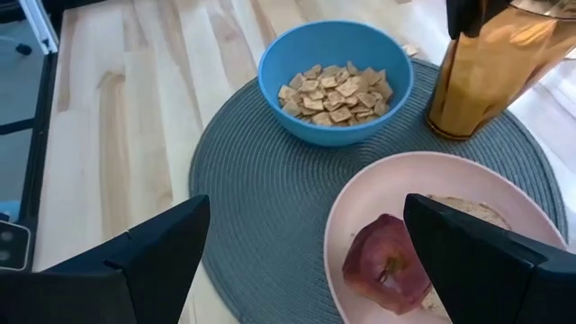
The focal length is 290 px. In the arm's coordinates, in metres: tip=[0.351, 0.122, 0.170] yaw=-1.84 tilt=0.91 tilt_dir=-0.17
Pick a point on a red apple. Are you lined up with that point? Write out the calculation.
Red apple: pixel (382, 269)
Spot straight below the gripper: (324, 283)
Error right in the image ≈ 0.039 m
Error up in the image ≈ -0.003 m
Image right, in the arm's axes = (cos(yaw), sin(yaw)) = (cos(-1.84), sin(-1.84)) = (-0.266, -0.964)
Image up, in the arm's axes = (-sin(yaw), cos(yaw)) = (0.964, -0.266)
Move = error right × image right + error up × image up = 0.039 × (-0.266, -0.964) + (-0.003) × (0.964, -0.266) = (-0.013, -0.037) m
Target = tip + move = (0.351, 0.122) + (-0.013, -0.037) = (0.338, 0.085) m
Distance to move = √((-0.013)² + (-0.037)²) = 0.039 m
Lined up (within 0.02 m)? 0.039 ≥ 0.02, so no
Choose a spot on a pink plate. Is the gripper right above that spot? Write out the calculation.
Pink plate: pixel (420, 172)
Spot straight below the gripper: (324, 283)
Error right in the image ≈ 0.101 m
Error up in the image ≈ 0.099 m
Image right, in the arm's axes = (cos(yaw), sin(yaw)) = (cos(-1.84), sin(-1.84)) = (-0.266, -0.964)
Image up, in the arm's axes = (-sin(yaw), cos(yaw)) = (0.964, -0.266)
Move = error right × image right + error up × image up = 0.101 × (-0.266, -0.964) + 0.099 × (0.964, -0.266) = (0.069, -0.124) m
Target = tip + move = (0.351, 0.122) + (0.069, -0.124) = (0.420, -0.002) m
Distance to move = √(0.069² + (-0.124)²) = 0.142 m
Lined up (within 0.02 m)? 0.142 ≥ 0.02, so no
